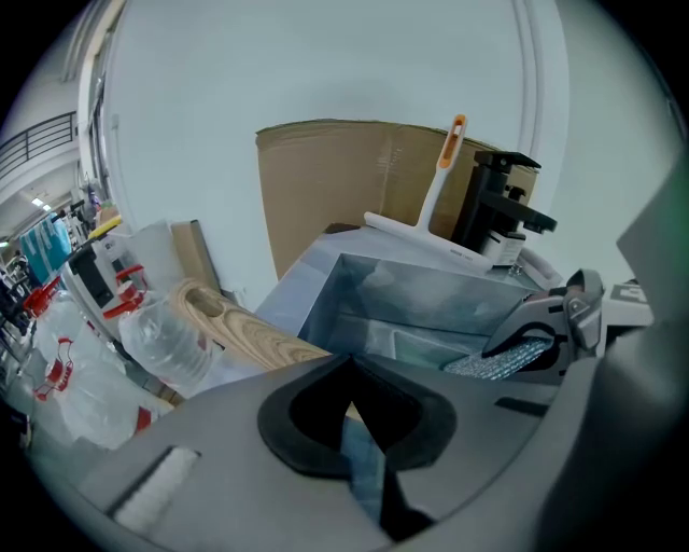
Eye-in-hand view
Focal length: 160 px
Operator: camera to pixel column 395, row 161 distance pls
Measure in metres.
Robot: Roughly 0.256 meters from the viewpoint.
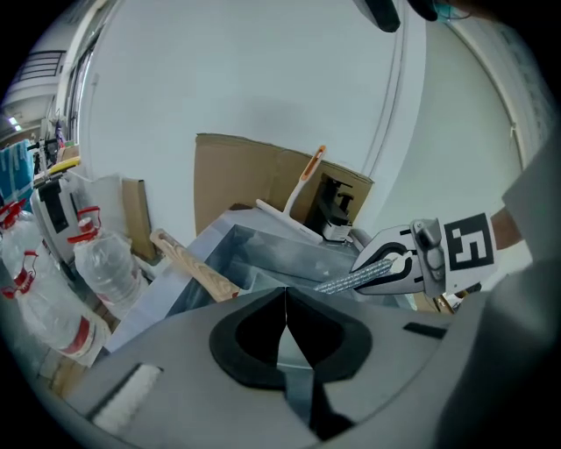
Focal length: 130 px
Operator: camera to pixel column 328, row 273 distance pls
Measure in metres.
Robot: Roughly 0.370 meters from the viewpoint.
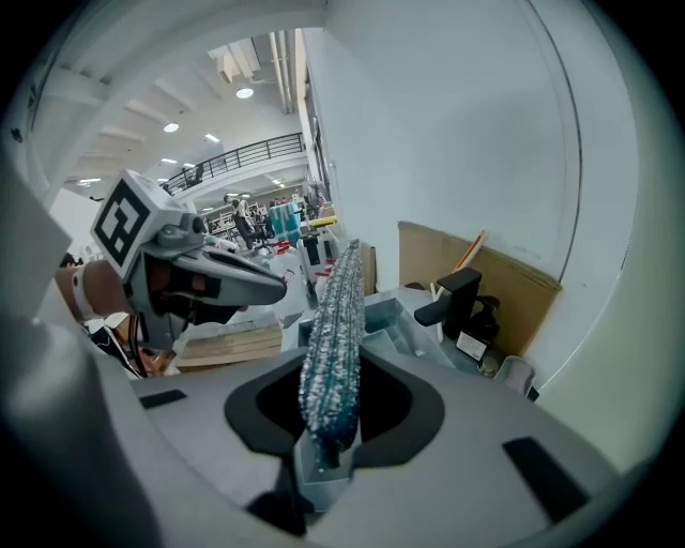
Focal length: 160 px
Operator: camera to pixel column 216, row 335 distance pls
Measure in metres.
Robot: Roughly 1.340 meters from the viewpoint.
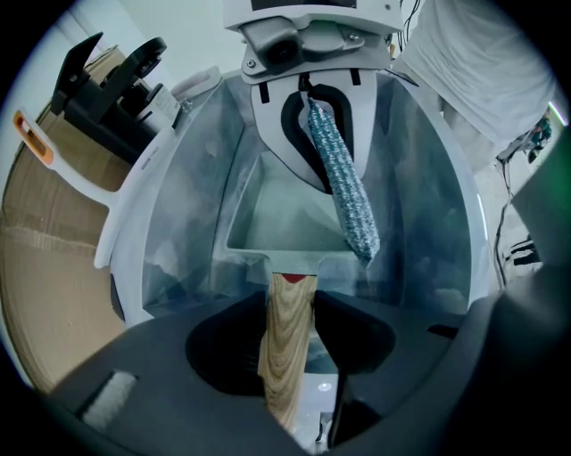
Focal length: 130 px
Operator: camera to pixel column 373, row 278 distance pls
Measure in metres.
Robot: Roughly 0.180 meters from the viewpoint.
